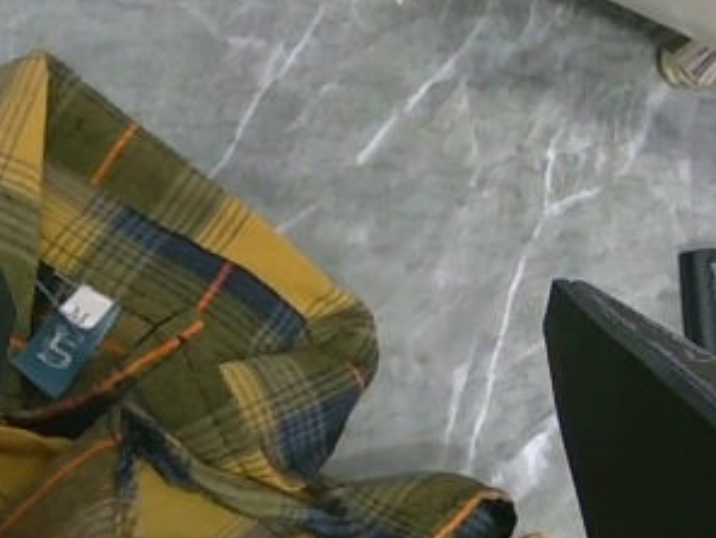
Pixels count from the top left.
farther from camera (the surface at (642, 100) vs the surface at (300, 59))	the surface at (642, 100)
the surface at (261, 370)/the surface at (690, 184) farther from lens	the surface at (690, 184)
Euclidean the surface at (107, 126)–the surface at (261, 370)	8.8 centimeters
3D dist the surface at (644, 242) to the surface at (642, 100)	6.1 centimeters
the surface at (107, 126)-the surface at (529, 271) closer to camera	the surface at (107, 126)
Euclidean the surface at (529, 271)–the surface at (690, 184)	9.4 centimeters
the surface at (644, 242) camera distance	39.8 centimeters
